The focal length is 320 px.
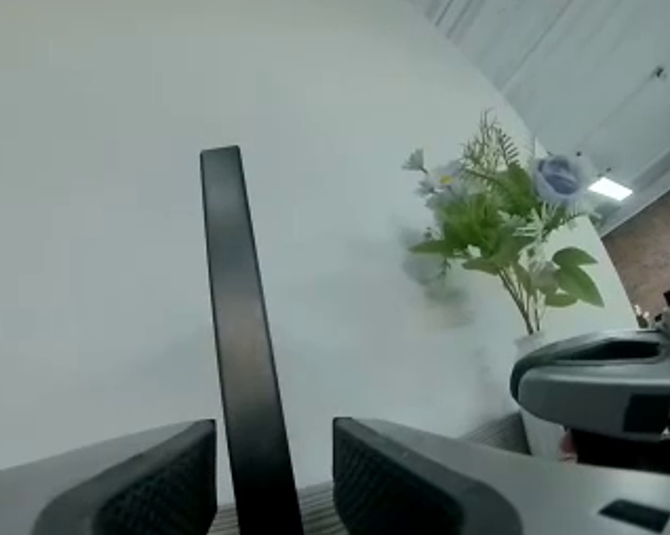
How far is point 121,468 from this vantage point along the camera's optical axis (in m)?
0.058

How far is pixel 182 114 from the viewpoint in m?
0.343

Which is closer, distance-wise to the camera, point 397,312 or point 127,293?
point 127,293

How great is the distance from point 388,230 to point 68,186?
0.355 metres

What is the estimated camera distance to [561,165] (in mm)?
206

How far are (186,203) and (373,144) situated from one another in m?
0.294

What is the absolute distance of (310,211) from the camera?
346mm

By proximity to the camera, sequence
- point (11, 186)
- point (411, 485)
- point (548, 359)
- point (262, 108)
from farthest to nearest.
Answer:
point (262, 108) > point (11, 186) > point (548, 359) > point (411, 485)

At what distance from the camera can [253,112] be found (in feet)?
1.294

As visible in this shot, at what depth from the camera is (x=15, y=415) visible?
0.474 feet

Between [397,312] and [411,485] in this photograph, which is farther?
[397,312]

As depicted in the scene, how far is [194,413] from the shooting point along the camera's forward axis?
0.677 ft

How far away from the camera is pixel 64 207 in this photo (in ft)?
0.757

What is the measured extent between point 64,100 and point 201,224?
0.272m

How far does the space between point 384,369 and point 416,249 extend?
131mm

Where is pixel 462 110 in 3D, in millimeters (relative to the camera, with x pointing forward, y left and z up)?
(692, -304, 359)

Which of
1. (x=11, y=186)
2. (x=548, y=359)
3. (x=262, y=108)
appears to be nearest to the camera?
(x=548, y=359)

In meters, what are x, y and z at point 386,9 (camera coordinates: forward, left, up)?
(0.978, -0.221, 0.924)

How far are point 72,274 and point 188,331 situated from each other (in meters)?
0.113

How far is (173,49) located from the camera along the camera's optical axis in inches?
16.01

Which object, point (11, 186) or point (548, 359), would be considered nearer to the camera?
point (548, 359)

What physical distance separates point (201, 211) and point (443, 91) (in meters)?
0.680

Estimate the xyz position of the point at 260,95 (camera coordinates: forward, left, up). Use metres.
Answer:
(0.419, 0.101, 0.251)
